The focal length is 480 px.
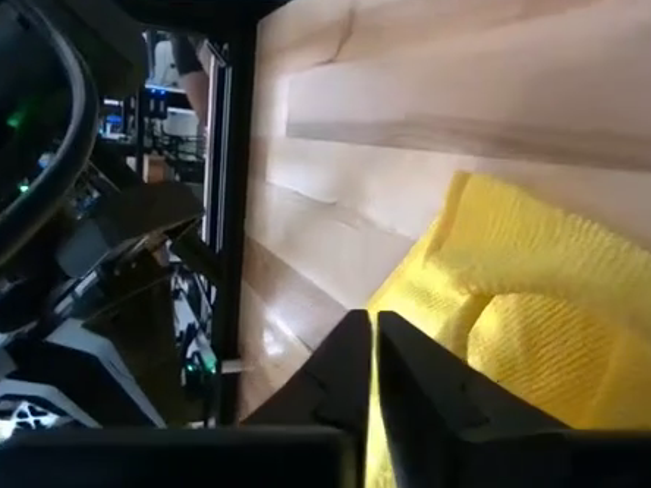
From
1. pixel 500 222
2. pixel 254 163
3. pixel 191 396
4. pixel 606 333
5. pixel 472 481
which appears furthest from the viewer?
pixel 191 396

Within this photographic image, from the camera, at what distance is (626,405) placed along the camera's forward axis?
0.335 ft

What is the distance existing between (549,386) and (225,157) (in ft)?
1.15

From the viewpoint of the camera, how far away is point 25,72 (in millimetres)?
188

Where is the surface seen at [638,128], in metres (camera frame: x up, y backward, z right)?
(0.029, -0.116, 0.078)

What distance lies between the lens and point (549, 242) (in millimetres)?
122

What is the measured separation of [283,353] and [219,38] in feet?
0.84

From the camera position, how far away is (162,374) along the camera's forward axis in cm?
24.0

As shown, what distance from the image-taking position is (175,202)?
20.8 centimetres

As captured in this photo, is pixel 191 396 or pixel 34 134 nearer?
pixel 34 134

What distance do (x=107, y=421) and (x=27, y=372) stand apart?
0.05 metres

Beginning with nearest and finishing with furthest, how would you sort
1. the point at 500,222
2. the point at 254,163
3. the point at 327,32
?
the point at 500,222, the point at 327,32, the point at 254,163

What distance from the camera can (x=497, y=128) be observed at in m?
0.16

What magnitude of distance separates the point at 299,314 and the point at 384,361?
232 millimetres

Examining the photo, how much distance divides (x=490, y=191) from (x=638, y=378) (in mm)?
65

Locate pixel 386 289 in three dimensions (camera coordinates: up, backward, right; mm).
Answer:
(-20, -211, 27)

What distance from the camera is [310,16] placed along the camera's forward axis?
0.984ft

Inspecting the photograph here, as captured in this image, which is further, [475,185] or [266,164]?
[266,164]

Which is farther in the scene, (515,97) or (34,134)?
(34,134)

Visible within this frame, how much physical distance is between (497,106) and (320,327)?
17.3cm

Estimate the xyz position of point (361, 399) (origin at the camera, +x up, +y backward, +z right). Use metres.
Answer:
(-0.021, -0.064, 0.005)

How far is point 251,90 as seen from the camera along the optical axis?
40.7cm

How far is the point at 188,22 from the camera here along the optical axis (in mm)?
371
